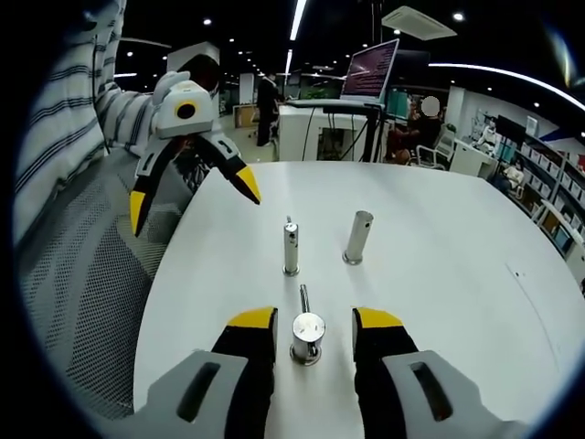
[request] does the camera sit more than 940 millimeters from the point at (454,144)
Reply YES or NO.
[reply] YES
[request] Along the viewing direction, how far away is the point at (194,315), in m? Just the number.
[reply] 0.157
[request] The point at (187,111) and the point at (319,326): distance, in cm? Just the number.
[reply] 24.4
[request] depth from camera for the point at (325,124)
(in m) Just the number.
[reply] 1.751
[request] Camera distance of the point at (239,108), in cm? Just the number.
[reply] 433.8
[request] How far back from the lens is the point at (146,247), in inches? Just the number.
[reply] 8.8
